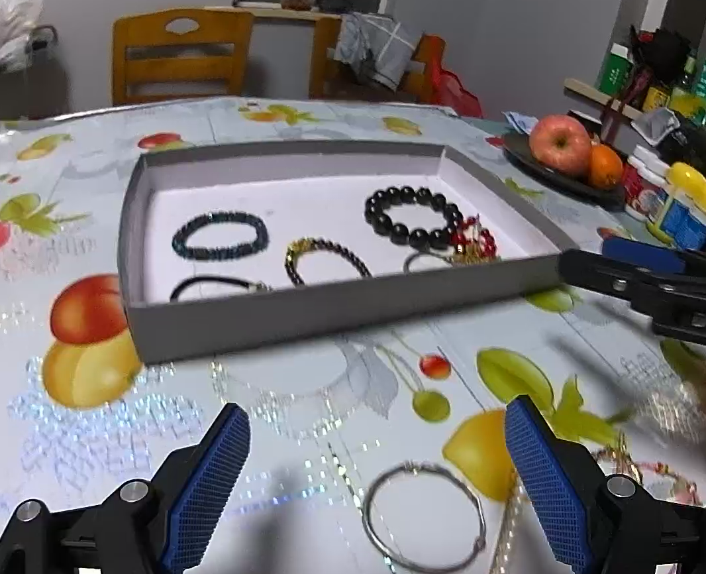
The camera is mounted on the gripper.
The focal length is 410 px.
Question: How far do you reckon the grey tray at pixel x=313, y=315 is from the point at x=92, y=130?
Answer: 44.1 cm

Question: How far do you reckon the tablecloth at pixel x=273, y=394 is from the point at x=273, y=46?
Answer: 129.7 cm

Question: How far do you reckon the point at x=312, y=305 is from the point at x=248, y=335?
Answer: 3.4 cm

